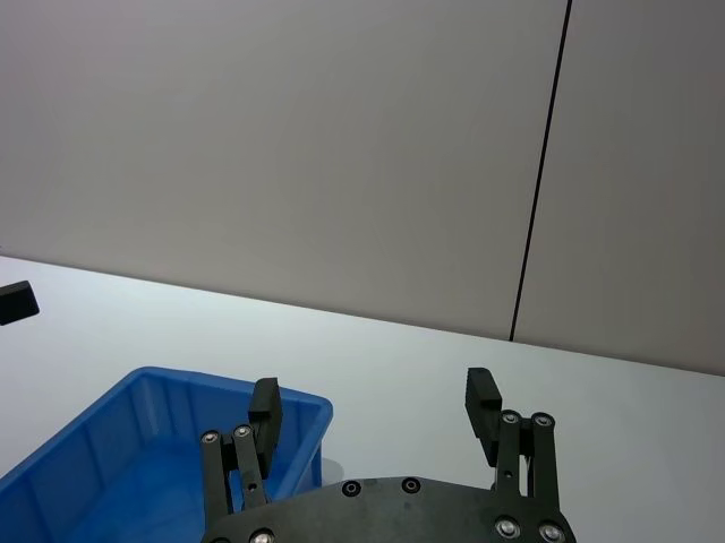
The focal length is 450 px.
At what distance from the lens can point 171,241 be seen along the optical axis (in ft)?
2.200

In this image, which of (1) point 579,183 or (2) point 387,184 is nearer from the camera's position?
(1) point 579,183

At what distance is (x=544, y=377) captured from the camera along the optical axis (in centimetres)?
49.6

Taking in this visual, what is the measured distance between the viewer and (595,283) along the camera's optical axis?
0.505 metres

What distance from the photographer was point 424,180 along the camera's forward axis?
52.4 centimetres

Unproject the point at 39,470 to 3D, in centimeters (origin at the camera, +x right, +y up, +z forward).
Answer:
(-21.3, -13.1, 29.1)

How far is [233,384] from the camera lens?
1.197ft

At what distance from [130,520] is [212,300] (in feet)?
1.162

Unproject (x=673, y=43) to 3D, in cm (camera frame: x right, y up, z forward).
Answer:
(28.3, 20.8, 40.2)

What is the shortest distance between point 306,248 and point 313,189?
0.271ft

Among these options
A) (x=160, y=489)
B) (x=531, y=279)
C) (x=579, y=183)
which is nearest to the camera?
(x=160, y=489)

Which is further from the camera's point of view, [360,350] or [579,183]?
[360,350]

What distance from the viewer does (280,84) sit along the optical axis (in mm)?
532

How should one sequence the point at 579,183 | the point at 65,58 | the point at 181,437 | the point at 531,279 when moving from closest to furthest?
1. the point at 181,437
2. the point at 579,183
3. the point at 531,279
4. the point at 65,58

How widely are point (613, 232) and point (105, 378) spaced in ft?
1.886

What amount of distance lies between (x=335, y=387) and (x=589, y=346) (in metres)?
0.311

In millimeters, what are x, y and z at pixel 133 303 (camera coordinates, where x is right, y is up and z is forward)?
(-325, -45, 629)

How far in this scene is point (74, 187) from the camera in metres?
0.687

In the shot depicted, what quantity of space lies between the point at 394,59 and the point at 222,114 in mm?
230

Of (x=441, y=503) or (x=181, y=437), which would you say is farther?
(x=181, y=437)

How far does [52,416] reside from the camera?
17.06 inches

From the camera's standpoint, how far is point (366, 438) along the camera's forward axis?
16.14 inches

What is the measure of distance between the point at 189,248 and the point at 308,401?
408 millimetres
